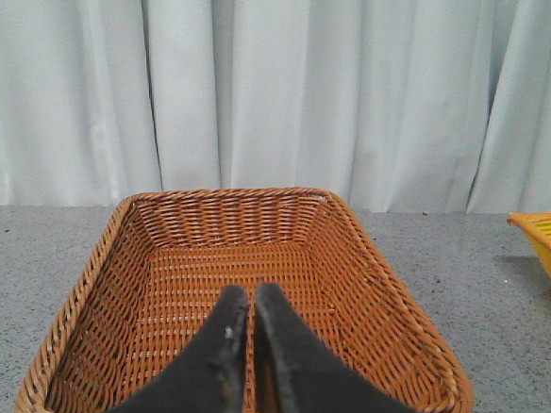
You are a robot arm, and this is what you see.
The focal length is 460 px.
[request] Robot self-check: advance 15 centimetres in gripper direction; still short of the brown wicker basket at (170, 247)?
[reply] yes
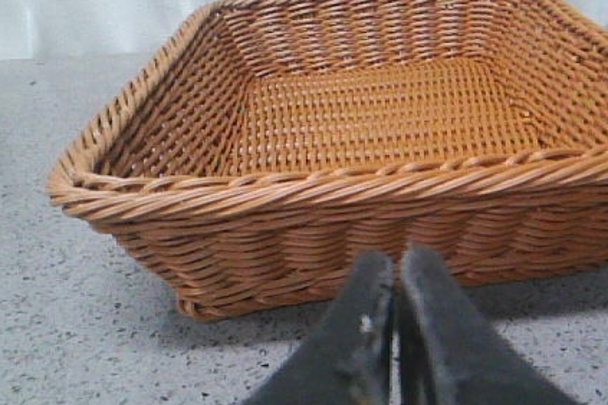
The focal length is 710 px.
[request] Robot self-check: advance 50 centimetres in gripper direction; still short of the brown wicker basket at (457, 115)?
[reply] no
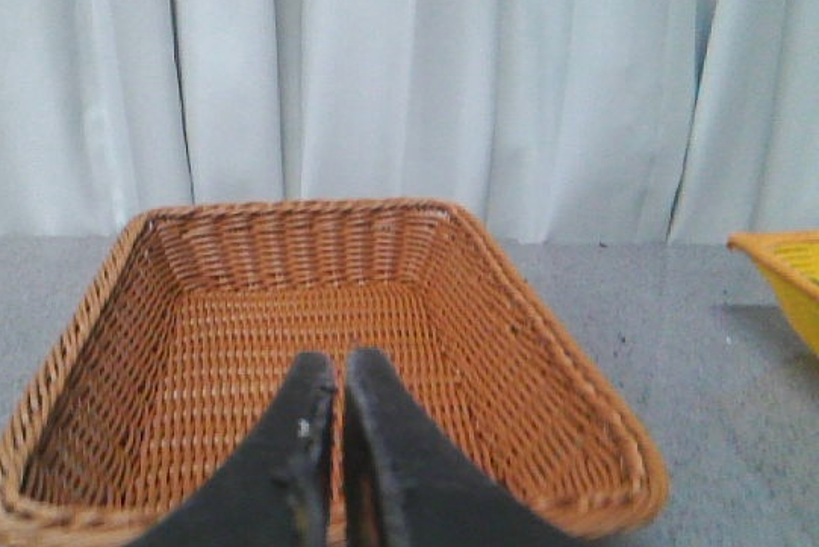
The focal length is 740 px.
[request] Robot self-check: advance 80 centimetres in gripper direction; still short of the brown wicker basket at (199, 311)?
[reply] no
